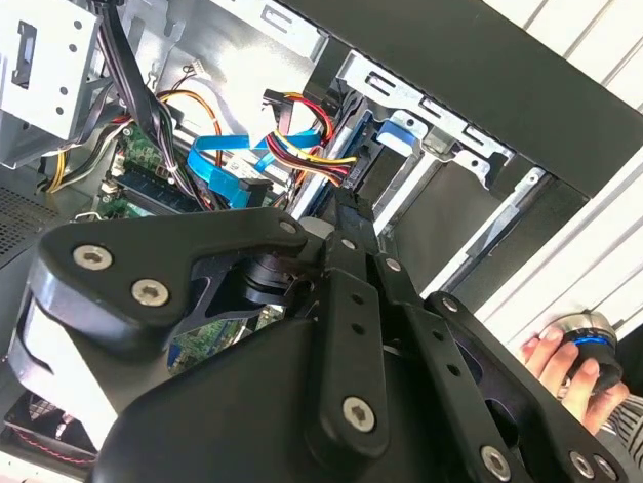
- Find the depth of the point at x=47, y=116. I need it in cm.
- Roughly 18.6 cm.
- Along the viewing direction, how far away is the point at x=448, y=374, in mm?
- Maybe 82 mm.
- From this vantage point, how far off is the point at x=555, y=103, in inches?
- Looks like 6.1 in.
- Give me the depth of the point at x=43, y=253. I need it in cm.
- Roughly 6.5 cm from the viewpoint.
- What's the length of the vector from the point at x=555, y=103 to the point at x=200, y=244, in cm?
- Approximately 14.6 cm.
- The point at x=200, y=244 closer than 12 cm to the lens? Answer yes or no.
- Yes.
